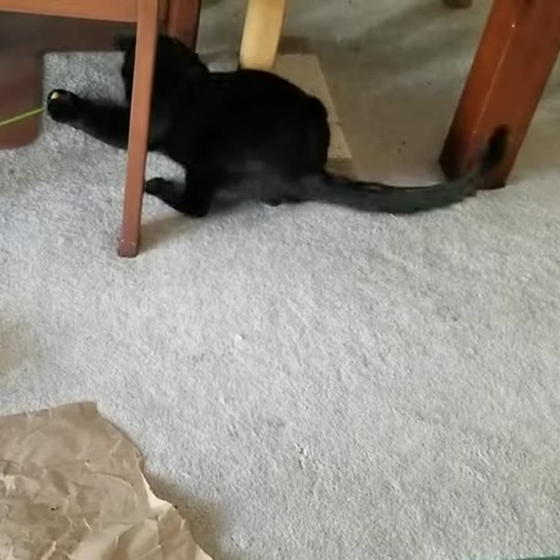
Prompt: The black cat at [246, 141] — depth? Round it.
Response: approximately 203 cm

